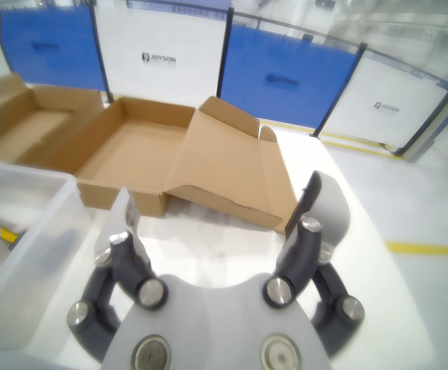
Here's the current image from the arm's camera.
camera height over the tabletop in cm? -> approximately 27.1 centimeters
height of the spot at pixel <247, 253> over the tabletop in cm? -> approximately 0.0 centimeters
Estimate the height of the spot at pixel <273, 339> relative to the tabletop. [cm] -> approximately 20.8 centimeters
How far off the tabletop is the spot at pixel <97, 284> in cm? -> approximately 18.0 centimeters
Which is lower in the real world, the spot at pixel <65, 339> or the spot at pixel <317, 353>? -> the spot at pixel <65, 339>
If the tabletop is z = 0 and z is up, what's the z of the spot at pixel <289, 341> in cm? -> approximately 20.8 centimeters
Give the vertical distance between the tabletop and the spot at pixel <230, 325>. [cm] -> approximately 20.5 centimeters
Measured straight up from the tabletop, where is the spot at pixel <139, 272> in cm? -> approximately 19.6 centimeters
